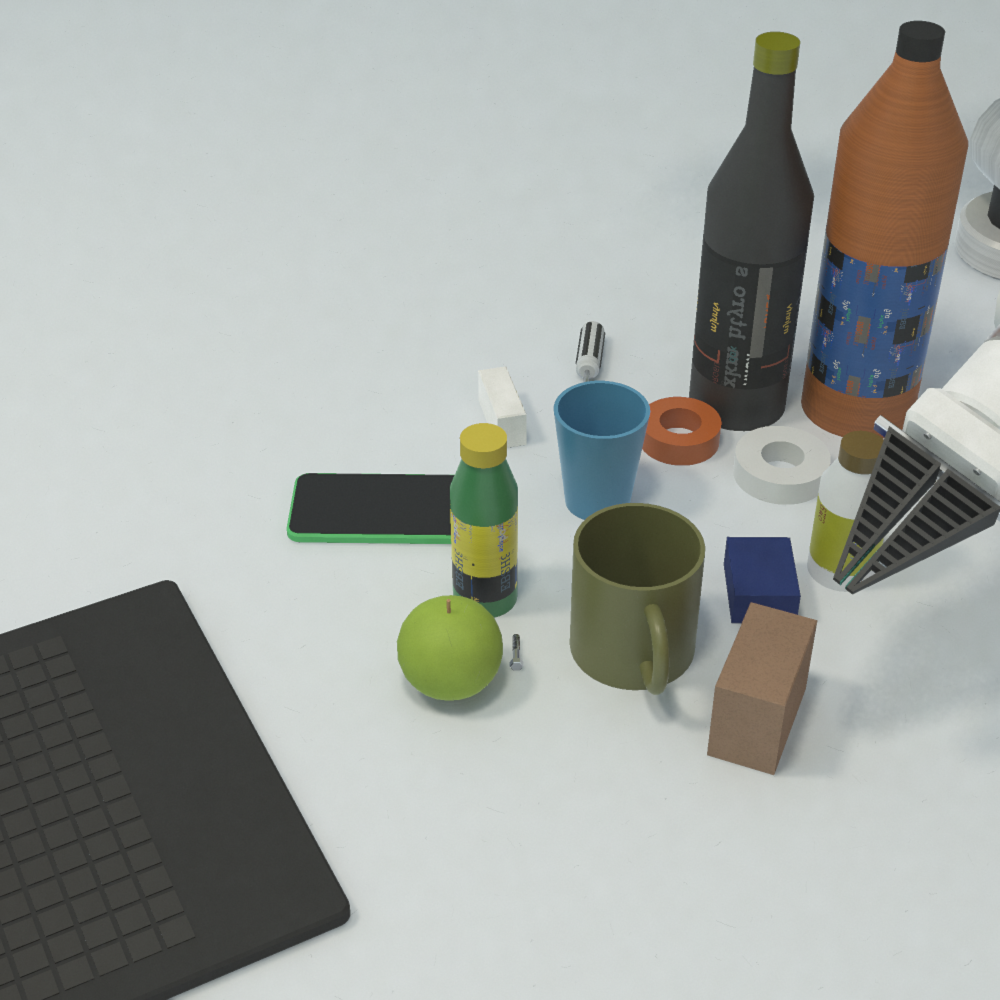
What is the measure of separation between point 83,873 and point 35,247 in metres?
0.720

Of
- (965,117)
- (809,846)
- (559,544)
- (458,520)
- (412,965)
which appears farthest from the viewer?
(965,117)

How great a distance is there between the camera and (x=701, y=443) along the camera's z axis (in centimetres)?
122.6

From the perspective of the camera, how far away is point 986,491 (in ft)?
3.048

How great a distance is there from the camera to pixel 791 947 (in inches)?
35.88

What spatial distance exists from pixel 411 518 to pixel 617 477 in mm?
150

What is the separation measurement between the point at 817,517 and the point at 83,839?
0.517 m

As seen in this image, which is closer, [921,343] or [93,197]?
[921,343]

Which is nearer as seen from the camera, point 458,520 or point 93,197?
point 458,520

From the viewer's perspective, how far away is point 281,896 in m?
0.923

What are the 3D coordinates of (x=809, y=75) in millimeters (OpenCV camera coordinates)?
(327, -448, 1738)

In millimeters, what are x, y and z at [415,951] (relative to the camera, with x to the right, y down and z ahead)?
(-47, 249, 910)

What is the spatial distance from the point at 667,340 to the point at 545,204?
24.2 centimetres

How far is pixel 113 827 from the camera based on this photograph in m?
0.961

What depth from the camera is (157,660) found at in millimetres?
1065

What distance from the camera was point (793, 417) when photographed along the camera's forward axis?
128.2cm

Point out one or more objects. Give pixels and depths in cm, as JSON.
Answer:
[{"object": "screwdriver", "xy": [590, 350], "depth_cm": 131.8}, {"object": "box", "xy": [761, 688], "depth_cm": 97.5}]

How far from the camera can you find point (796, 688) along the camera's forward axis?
1.001 m
